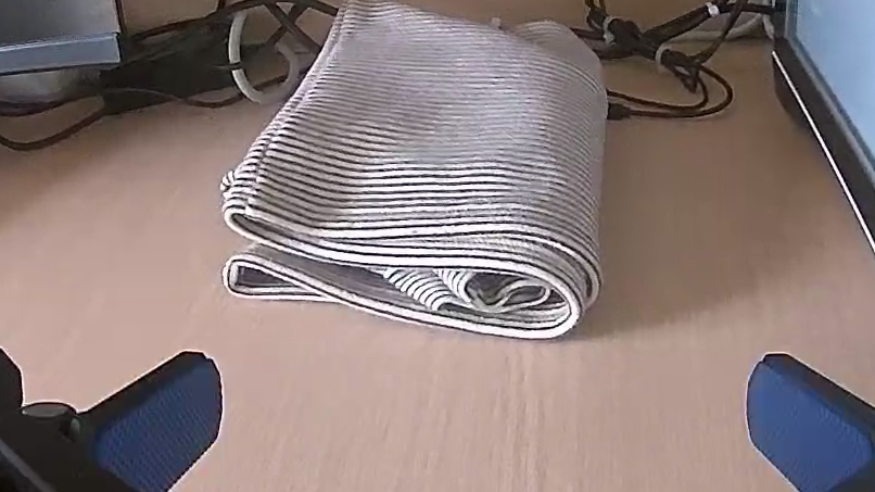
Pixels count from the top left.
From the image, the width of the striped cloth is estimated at 156 mm.
